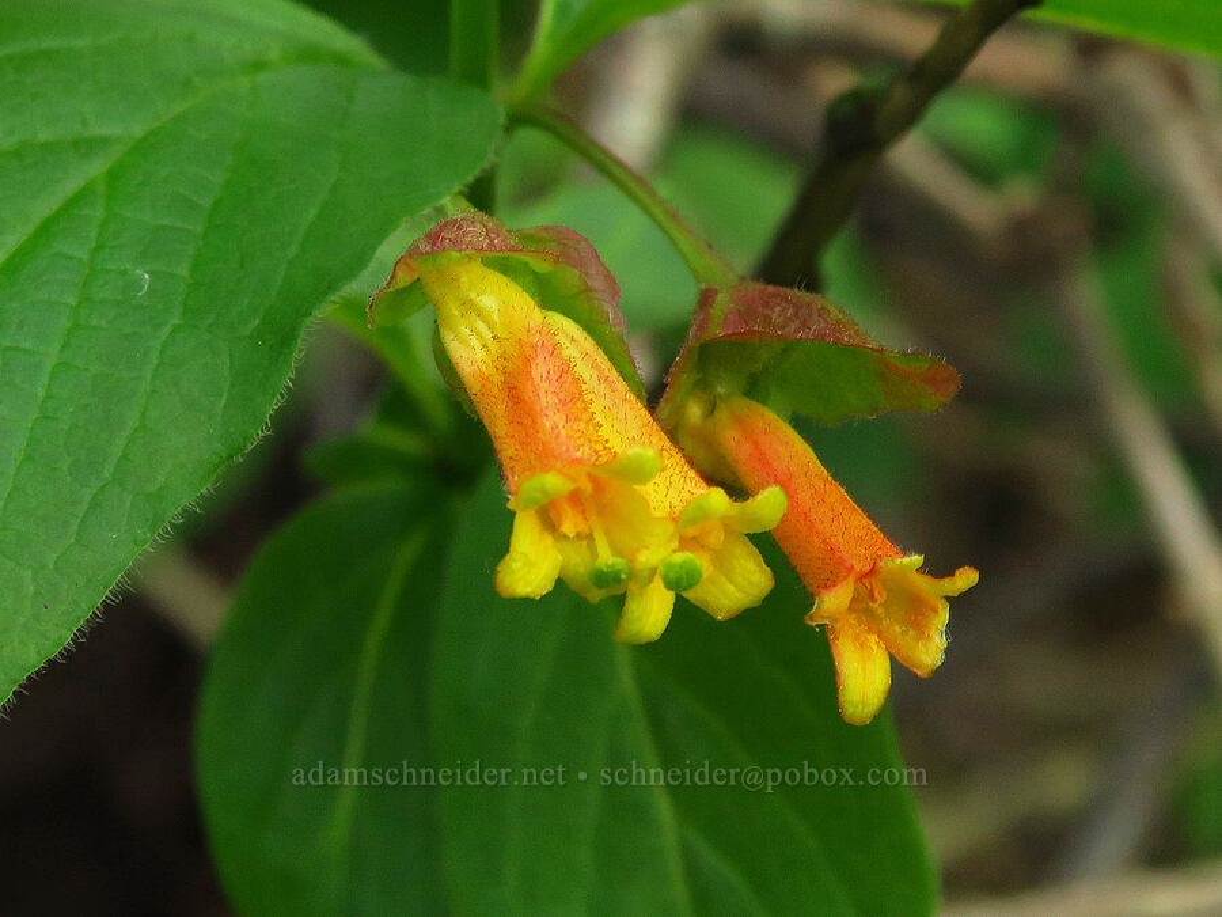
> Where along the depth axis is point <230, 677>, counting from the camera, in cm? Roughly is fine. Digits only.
10
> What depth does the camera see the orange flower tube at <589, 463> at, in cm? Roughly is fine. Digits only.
7
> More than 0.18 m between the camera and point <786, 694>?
No
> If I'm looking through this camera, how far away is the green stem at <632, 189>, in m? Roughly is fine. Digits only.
0.08
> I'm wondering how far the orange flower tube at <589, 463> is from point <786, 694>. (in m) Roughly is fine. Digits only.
0.02
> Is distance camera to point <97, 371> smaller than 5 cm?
No
